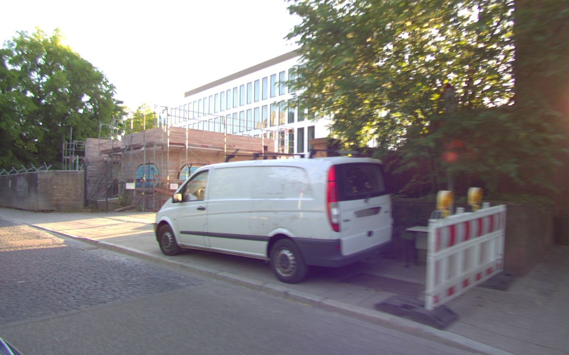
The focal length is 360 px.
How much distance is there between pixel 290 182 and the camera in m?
5.37

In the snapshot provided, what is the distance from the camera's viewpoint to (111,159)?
26.6 m

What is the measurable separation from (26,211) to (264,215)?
861 inches

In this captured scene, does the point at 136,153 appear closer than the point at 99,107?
Yes

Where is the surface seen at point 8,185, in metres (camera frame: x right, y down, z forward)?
(-17.90, 0.50, 24.73)

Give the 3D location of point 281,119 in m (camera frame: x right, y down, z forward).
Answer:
(-0.36, -7.42, 48.39)

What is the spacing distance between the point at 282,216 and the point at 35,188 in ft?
66.0

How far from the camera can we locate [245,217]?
596 centimetres

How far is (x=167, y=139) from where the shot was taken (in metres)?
20.3

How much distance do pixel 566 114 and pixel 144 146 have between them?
1974cm

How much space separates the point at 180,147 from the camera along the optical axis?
68.6ft

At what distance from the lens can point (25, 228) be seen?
46.6ft

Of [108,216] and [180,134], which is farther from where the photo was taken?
[180,134]

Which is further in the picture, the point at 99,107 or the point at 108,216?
the point at 99,107

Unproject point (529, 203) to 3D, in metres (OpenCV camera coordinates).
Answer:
(4.07, 0.42, 5.84)

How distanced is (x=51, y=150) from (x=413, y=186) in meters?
43.1

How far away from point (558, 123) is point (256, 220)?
190 inches

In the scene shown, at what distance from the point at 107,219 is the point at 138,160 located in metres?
7.54

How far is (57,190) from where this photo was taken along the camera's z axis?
66.1 feet

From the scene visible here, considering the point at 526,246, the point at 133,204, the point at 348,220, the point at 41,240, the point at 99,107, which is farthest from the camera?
the point at 99,107

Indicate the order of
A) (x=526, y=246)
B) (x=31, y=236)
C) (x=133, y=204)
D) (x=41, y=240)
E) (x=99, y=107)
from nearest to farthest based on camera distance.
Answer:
(x=526, y=246)
(x=41, y=240)
(x=31, y=236)
(x=133, y=204)
(x=99, y=107)

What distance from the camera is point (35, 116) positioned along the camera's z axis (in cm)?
4368

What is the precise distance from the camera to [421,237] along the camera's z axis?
20.2 feet
